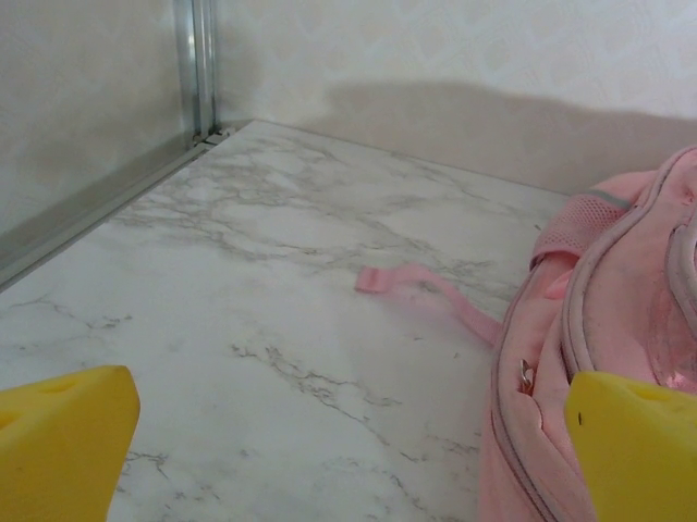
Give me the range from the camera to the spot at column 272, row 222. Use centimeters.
34.6
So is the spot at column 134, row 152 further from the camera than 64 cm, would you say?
no
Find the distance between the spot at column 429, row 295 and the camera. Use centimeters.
30.0
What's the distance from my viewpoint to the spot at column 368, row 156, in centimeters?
47.6
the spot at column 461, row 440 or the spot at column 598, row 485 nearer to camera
spot at column 598, row 485
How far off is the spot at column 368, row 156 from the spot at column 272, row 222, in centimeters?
17.7
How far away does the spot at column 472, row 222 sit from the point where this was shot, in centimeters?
39.1
